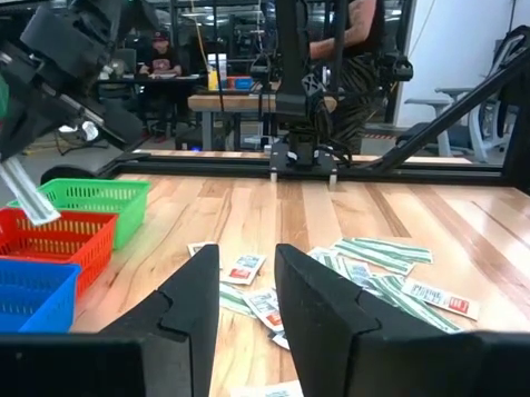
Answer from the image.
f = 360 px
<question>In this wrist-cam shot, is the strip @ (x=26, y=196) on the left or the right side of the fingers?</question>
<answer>left</answer>
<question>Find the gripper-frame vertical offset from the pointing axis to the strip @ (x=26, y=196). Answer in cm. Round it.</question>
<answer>down by 5 centimetres</answer>
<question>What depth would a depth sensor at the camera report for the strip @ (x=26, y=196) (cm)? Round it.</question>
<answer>33 centimetres</answer>
